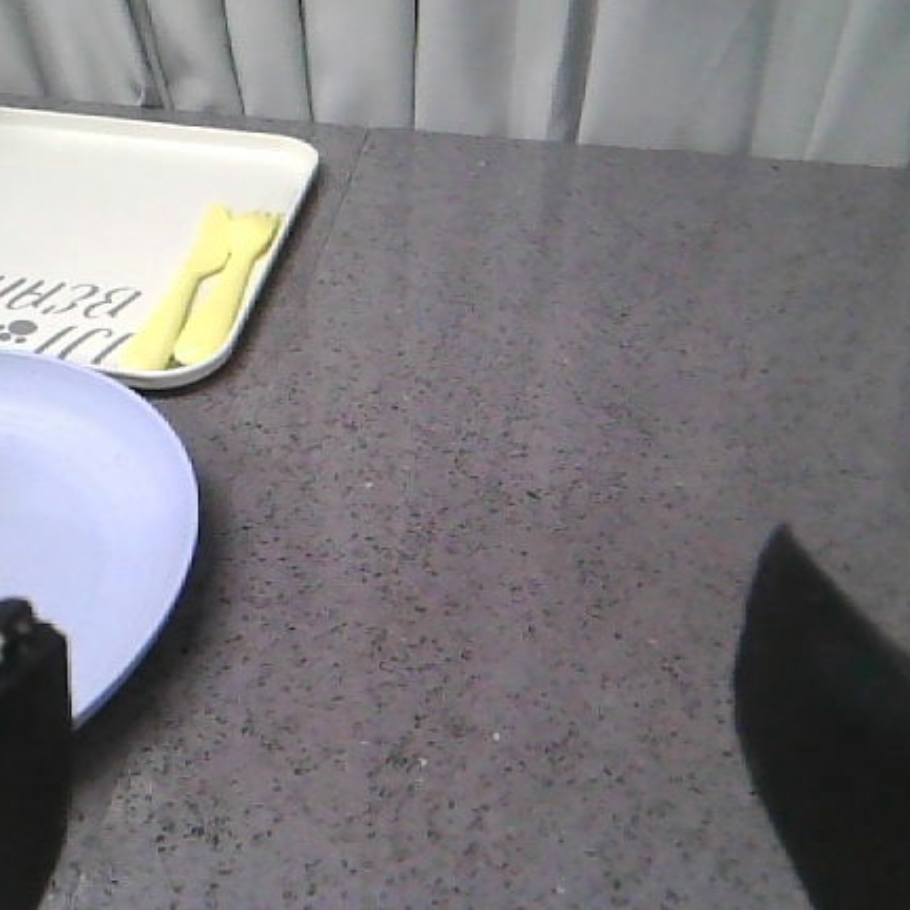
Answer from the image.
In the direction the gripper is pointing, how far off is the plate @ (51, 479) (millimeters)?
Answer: about 278 millimeters
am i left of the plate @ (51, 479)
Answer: nope
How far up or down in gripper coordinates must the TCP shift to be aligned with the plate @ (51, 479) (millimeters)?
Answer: down: 113 millimeters
